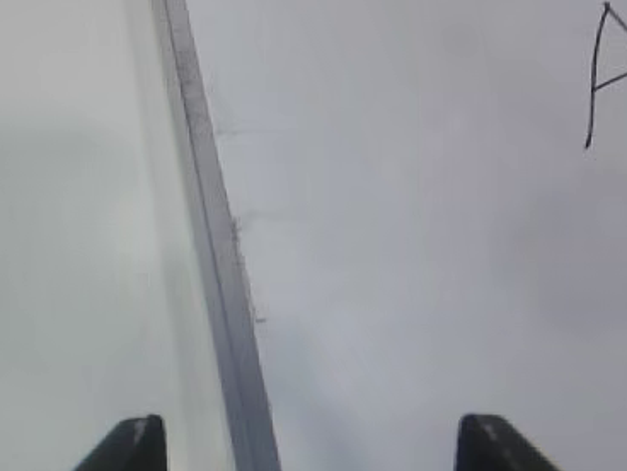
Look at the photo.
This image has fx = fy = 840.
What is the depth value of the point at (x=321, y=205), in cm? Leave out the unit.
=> 38.3
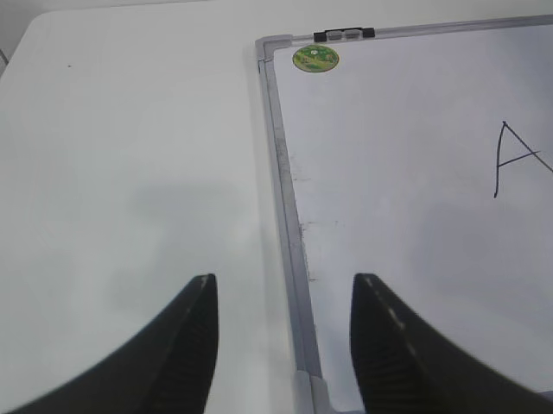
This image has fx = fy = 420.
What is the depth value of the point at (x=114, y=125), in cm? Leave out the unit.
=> 44.6
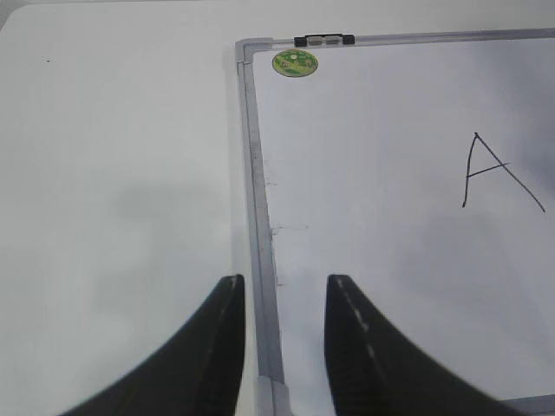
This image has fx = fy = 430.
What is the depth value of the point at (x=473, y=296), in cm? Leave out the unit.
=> 32.9
